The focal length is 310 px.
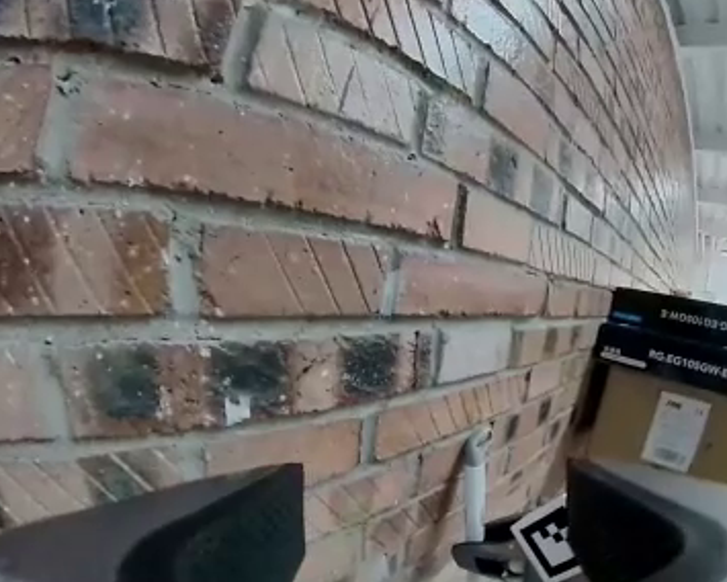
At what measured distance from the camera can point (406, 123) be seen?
0.645 ft

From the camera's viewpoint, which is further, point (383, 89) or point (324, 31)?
point (383, 89)

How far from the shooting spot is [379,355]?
21.8 centimetres

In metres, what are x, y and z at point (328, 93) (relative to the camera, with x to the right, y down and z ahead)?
(-0.024, -0.113, 0.167)

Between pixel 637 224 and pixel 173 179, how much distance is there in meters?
0.888

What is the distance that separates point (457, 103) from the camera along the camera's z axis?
215 millimetres

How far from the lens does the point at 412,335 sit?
0.231 metres

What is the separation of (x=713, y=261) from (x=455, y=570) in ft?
18.593

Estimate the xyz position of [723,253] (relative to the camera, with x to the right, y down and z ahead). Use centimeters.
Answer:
(533.4, -70.7, 274.4)

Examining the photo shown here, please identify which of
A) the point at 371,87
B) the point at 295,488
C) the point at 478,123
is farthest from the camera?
the point at 478,123

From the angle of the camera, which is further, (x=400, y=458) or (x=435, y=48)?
(x=400, y=458)

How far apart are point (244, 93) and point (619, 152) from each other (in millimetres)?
628

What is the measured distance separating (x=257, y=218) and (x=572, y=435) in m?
0.711

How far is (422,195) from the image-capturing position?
21.4 centimetres

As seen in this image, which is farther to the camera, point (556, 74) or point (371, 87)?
point (556, 74)

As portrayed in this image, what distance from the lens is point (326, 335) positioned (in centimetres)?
19.4

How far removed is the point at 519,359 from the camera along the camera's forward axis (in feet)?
1.081

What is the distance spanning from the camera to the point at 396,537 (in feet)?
0.862

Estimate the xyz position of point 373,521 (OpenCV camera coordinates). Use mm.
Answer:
(1, 207, 241)

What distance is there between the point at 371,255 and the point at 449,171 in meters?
0.093

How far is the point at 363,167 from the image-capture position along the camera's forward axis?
187 mm

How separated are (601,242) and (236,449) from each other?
0.574 meters

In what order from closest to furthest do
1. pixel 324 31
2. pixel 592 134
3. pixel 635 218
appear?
pixel 324 31, pixel 592 134, pixel 635 218
